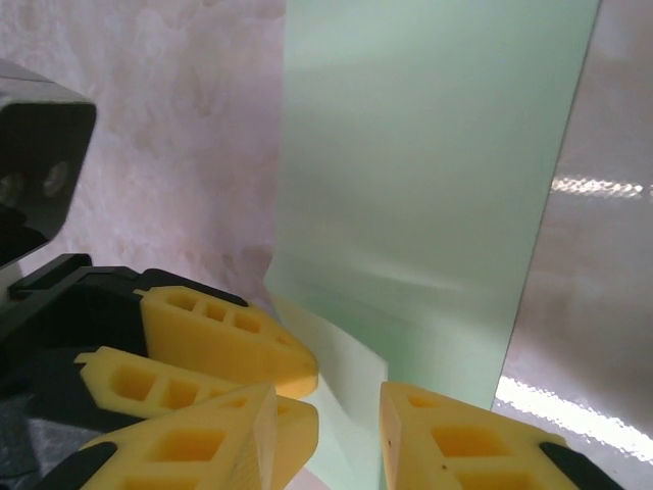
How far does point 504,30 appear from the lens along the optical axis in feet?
0.305

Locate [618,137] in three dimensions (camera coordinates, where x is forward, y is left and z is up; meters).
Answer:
(0.082, -0.060, 0.023)

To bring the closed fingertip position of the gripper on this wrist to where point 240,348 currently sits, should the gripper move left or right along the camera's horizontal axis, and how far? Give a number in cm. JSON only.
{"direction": "left", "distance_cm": 2.8}

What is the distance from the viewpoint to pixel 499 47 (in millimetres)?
94

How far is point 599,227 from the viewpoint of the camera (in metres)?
0.087

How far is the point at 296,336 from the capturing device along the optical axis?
16.2 cm

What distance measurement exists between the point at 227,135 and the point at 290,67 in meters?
0.045

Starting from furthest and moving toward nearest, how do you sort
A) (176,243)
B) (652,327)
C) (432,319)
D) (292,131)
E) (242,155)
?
(176,243)
(242,155)
(292,131)
(432,319)
(652,327)

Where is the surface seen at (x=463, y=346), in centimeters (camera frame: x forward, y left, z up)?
(11.3, -3.9, -2.8)

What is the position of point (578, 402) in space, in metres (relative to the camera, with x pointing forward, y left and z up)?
(0.095, -0.060, -0.037)

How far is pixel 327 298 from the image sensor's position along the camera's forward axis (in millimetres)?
147

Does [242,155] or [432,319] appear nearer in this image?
[432,319]

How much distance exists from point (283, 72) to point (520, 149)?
0.087 m

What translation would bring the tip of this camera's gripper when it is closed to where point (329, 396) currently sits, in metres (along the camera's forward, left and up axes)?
(0.061, 0.000, -0.022)

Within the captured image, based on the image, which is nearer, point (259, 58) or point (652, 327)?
point (652, 327)

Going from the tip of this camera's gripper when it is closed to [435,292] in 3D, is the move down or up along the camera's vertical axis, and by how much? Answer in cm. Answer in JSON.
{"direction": "up", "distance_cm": 2.3}

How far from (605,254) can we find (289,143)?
0.340 feet

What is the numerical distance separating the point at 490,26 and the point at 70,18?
0.932 ft

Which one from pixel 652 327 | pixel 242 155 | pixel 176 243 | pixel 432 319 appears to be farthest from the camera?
pixel 176 243

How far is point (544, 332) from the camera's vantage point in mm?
98

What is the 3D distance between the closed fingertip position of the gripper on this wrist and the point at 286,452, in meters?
0.021

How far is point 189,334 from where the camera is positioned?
123mm

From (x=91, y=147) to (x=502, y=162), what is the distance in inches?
10.98

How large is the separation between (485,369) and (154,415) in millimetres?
85

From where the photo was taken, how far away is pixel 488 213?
10.3cm

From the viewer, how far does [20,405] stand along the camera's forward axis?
8.3cm

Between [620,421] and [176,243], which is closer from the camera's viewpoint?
[620,421]
